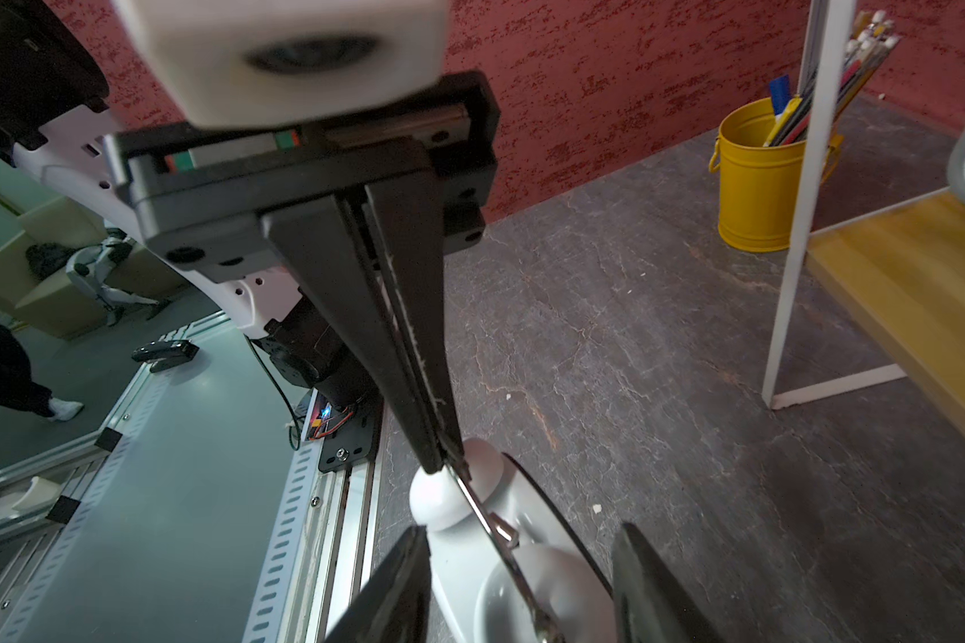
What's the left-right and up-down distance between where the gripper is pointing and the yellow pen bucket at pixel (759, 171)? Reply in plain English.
Pointing the fingers straight at the yellow pen bucket at pixel (759, 171) calls for a shift of 22.8 centimeters right and 5.0 centimeters up.
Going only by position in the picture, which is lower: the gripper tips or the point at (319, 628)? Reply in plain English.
The point at (319, 628) is lower in the picture.
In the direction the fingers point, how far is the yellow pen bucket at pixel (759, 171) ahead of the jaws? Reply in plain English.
Ignoring sideways offset, the yellow pen bucket at pixel (759, 171) is ahead of the fingertips along the tool axis by 32.7 centimeters.
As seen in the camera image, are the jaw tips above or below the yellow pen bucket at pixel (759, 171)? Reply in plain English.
In the camera image, the jaw tips are below the yellow pen bucket at pixel (759, 171).
